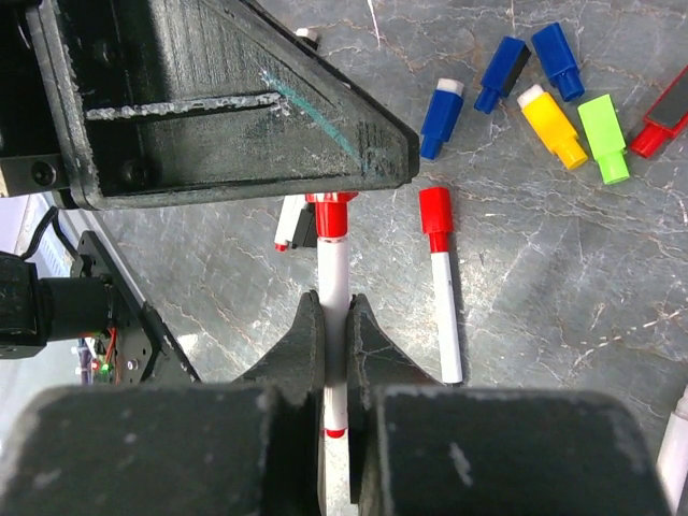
[request] Between the point at (476,476) and the point at (140,374), which is at greater depth?
[reply] The point at (140,374)
[request] What's the distance to the point at (561,263) from the camera position?
[reply] About 0.189 metres
[request] Does the point at (606,38) lie beyond 0.27 metres of the camera?
[reply] No
[request] Does the point at (504,95) fall at a range of less than 0.1 metres from the camera?
[reply] No
[request] What's the range from the camera to the point at (500,67)?
[reply] About 0.195 metres
